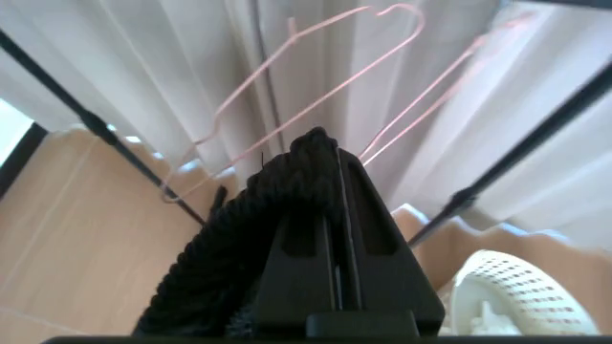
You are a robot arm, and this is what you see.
How far off is the point at column 204, row 174 from whoever took this picture?
(A) 90 cm
(B) 153 cm
(B) 153 cm
Which one is more in the foreground, the point at column 489, row 62 or the point at column 445, row 160?
(A) the point at column 489, row 62
(B) the point at column 445, row 160
(A) the point at column 489, row 62
Give me the depth of the point at column 411, row 171.
(A) 102 cm
(B) 48 cm
(C) 70 cm
(A) 102 cm
I need to know which of the point at column 518, row 282 and the point at column 404, row 68 is farther from the camera.
(A) the point at column 518, row 282
(B) the point at column 404, row 68
(A) the point at column 518, row 282
depth from camera for the point at column 63, row 150
(A) 286 cm
(B) 163 cm
(B) 163 cm
Distance, the point at column 404, row 68 to the point at column 445, row 160?
(A) 43 cm
(B) 27 cm
(C) 71 cm
(D) 115 cm
(A) 43 cm
